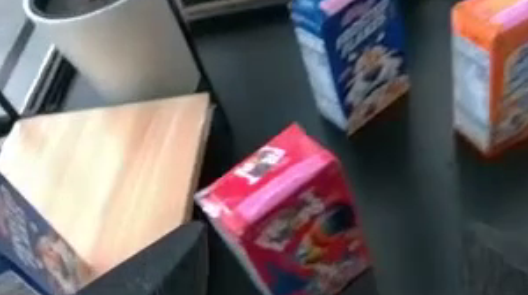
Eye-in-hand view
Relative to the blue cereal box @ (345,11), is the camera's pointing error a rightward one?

no

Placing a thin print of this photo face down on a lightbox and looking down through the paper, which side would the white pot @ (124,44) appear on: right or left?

right

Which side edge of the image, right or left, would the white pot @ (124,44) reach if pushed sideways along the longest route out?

right

